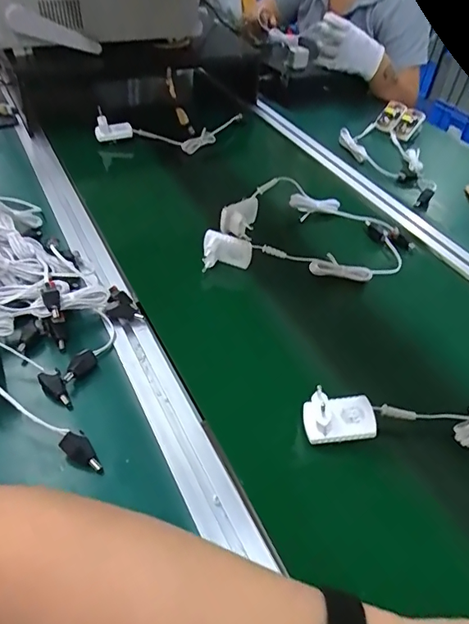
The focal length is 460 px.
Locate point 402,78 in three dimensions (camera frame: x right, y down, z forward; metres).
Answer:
(0.410, -0.572, 1.118)

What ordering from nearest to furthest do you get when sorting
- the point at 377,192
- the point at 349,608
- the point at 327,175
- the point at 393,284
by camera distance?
1. the point at 349,608
2. the point at 393,284
3. the point at 377,192
4. the point at 327,175

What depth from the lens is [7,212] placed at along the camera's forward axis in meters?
0.562

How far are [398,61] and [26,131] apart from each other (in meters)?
0.869

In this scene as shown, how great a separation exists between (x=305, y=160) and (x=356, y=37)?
0.298 meters

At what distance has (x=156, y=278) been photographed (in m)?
1.291

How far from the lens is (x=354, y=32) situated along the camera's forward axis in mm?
961

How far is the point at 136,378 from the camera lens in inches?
17.19

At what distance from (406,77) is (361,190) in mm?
553

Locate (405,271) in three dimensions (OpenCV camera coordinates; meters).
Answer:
(0.222, -0.053, 0.595)

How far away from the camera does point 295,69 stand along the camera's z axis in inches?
39.35

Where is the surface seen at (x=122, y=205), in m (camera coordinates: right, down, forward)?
(-0.242, -0.232, 0.992)

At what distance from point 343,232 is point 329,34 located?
575 mm

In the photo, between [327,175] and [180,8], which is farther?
[327,175]

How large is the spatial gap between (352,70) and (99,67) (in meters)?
0.524

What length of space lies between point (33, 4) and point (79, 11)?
68mm

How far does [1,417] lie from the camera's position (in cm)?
42.0

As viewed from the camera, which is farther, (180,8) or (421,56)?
(421,56)

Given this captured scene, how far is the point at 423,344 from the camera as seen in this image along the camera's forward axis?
2.012ft

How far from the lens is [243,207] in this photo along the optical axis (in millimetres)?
630

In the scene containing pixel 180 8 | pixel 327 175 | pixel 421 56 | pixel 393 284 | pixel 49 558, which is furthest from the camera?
pixel 327 175

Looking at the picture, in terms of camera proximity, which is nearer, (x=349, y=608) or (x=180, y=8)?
(x=349, y=608)

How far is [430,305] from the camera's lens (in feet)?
1.983
